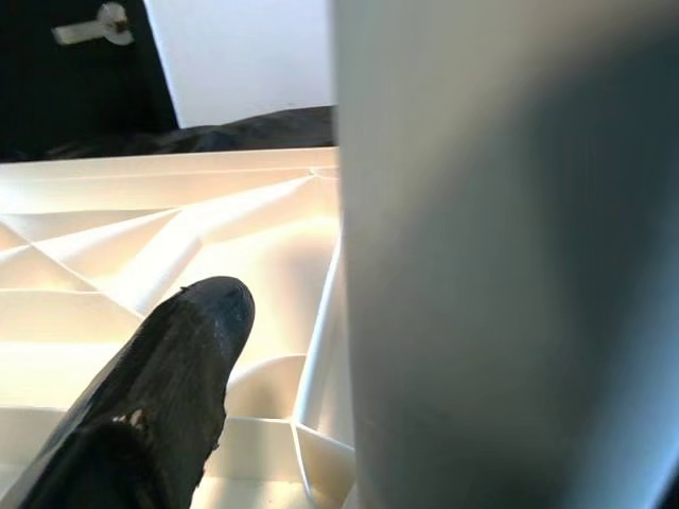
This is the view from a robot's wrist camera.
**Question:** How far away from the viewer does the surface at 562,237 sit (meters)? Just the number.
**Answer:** 0.090

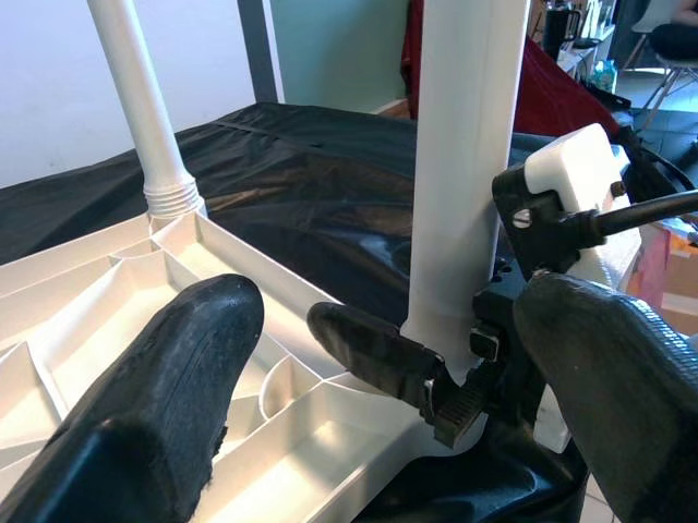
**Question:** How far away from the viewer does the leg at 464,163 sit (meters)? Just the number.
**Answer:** 0.162

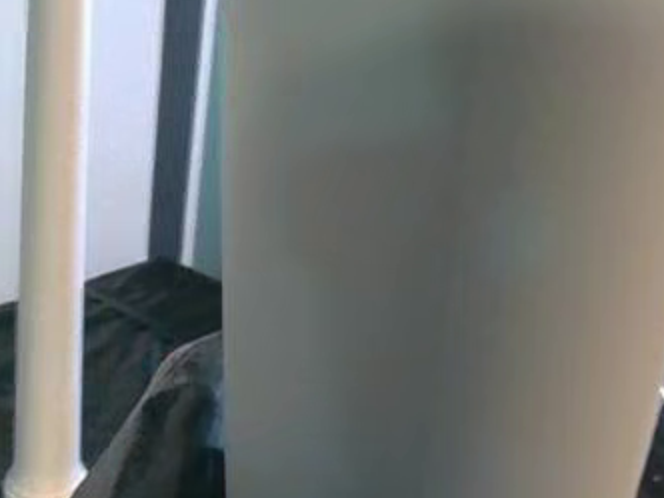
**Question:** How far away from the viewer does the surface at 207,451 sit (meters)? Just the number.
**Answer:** 0.066

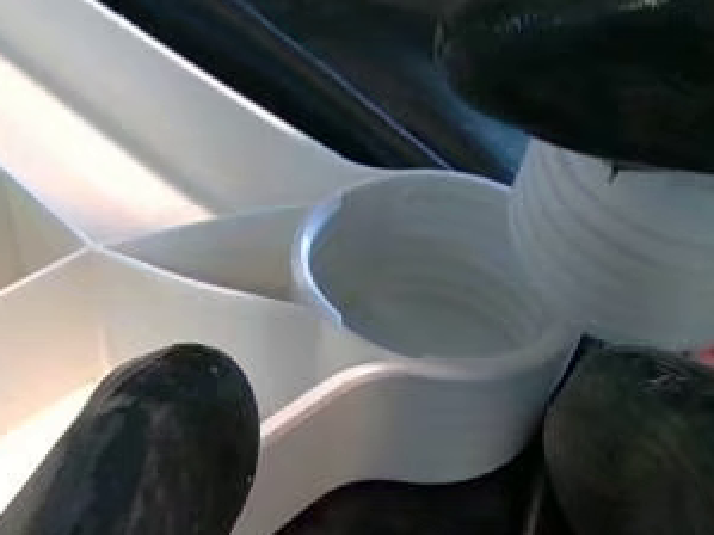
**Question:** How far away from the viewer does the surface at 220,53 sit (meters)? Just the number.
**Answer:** 0.254

